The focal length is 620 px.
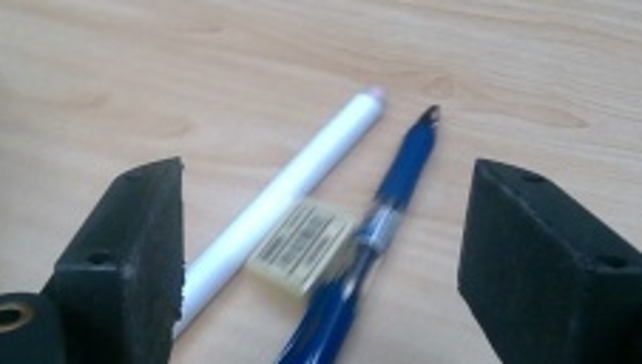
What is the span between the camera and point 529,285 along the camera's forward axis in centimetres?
8.7

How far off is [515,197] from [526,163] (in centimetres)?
15.6

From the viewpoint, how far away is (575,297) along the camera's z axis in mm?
76

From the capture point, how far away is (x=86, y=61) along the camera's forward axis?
0.888 ft

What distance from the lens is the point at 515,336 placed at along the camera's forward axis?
0.091m

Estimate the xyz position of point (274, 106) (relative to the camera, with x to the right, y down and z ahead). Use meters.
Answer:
(-0.020, -0.031, 0.255)

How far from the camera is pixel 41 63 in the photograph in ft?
0.883

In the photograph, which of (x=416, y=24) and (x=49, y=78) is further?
(x=416, y=24)

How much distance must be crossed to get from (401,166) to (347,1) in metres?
0.113

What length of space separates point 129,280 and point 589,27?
277mm

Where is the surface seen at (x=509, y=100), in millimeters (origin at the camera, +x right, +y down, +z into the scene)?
(77, -33, 261)

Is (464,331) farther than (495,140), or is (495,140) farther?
(495,140)

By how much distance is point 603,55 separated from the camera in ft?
0.920

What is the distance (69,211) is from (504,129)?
0.555 feet

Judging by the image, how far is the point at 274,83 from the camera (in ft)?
0.864

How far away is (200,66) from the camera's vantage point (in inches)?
10.61

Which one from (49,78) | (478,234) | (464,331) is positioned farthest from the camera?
(49,78)

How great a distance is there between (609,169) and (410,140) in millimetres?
74

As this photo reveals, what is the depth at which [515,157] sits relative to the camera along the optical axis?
0.789ft

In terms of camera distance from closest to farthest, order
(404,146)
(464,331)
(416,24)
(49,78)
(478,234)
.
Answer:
(478,234), (464,331), (404,146), (49,78), (416,24)

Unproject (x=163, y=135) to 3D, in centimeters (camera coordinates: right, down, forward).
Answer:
(-6.3, -1.9, 24.3)

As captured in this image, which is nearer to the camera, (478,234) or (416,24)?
(478,234)

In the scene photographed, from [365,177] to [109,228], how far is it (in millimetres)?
160
